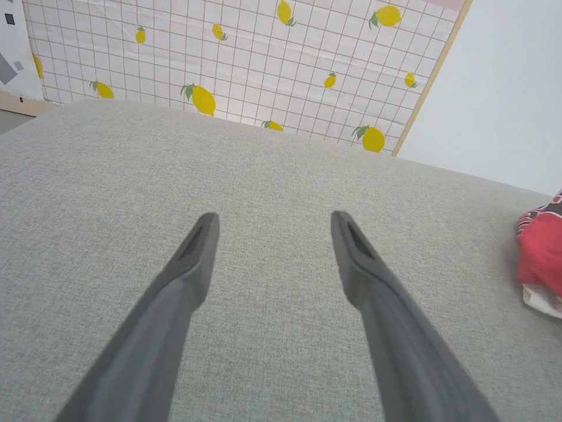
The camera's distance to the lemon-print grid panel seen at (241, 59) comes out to 83.3 cm.
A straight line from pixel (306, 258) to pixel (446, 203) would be 23.6 cm long.
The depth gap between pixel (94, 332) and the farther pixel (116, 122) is 19.5 cm.
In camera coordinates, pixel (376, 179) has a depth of 38.1 cm.
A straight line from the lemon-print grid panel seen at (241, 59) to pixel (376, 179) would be 66.0 cm long.
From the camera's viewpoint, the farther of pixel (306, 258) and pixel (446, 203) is pixel (446, 203).
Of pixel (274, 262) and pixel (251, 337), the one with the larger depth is pixel (274, 262).
